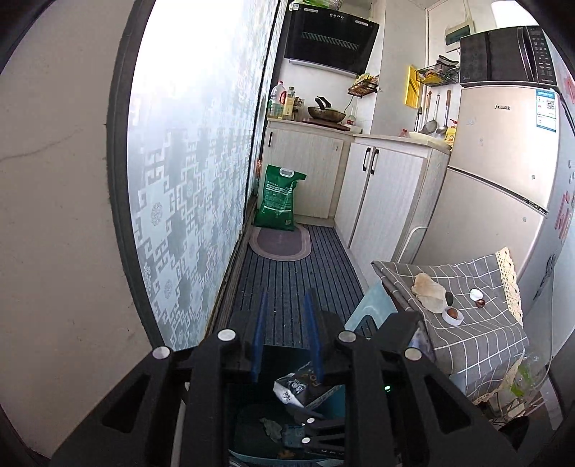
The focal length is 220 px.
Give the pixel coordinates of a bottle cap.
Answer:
(475, 295)

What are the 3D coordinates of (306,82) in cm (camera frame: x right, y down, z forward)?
(18.3, -133.4, 155.2)

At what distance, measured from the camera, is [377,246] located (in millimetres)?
901

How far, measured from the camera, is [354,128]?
1435mm

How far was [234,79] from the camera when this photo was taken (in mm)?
416

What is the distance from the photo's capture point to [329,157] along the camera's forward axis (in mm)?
1419

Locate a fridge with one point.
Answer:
(503, 172)

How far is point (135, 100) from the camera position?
0.132 metres

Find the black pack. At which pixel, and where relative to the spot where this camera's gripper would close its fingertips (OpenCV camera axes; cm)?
[302, 388], offset (1.8, 12.6, 6.6)

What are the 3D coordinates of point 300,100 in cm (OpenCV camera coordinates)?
(12.3, -108.9, 150.9)

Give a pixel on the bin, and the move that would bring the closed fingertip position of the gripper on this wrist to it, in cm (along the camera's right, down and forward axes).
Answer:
[251,420], offset (-8.6, 43.3, 28.6)

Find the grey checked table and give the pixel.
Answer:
(478, 337)

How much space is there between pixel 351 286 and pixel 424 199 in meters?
0.567

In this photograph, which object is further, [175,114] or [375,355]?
[175,114]

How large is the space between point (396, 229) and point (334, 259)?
1.756 ft

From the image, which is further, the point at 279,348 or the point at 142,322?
the point at 279,348

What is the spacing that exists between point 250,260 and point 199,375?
106.8cm

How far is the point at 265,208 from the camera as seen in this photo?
144.0 centimetres

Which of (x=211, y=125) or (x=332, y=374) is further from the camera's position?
(x=211, y=125)

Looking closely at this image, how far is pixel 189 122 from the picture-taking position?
10.41 inches

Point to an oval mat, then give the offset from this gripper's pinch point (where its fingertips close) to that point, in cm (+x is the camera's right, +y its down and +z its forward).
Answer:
(280, 242), offset (-2.8, -0.8, 120.8)

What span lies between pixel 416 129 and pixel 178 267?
65.93 inches

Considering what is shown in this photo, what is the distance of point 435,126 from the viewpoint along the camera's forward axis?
42.18 inches
